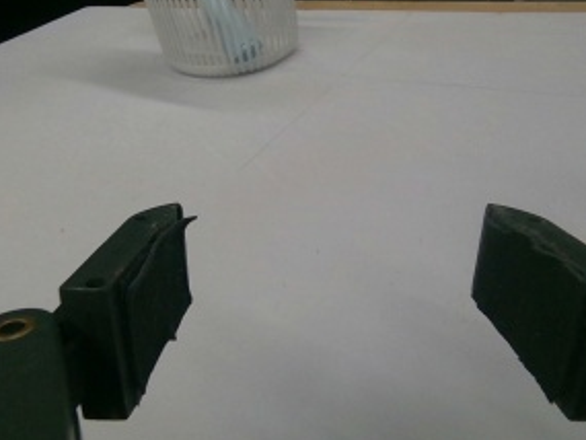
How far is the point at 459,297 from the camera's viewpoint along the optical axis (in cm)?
17.0

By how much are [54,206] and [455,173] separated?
0.226 m

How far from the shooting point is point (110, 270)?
0.072 metres

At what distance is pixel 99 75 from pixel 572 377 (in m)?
0.454

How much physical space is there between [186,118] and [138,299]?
0.889 feet

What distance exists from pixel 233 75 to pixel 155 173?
140 mm

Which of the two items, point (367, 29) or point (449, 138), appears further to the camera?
point (367, 29)

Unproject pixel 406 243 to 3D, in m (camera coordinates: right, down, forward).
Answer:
(0.050, 0.010, 0.196)

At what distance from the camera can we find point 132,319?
0.072 metres

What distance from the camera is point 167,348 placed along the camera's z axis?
17.2 centimetres

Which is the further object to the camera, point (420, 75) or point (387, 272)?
point (420, 75)

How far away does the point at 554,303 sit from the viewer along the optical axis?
7.9cm

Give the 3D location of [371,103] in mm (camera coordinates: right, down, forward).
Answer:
(52, -77, 298)

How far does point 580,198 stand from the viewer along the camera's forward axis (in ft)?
0.651

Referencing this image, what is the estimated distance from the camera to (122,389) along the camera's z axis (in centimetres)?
7.2

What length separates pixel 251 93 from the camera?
33.9cm

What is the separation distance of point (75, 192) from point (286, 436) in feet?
0.665

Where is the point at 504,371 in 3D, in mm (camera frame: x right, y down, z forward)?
(70, 50, 146)

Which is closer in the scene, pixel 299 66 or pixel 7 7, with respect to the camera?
pixel 299 66

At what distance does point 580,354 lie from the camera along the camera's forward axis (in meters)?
0.074

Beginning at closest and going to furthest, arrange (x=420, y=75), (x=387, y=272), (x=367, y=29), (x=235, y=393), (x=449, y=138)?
(x=235, y=393) < (x=387, y=272) < (x=449, y=138) < (x=420, y=75) < (x=367, y=29)

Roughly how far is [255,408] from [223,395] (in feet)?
0.043

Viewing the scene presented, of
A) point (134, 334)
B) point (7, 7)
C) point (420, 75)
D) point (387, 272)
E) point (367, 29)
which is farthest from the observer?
point (7, 7)
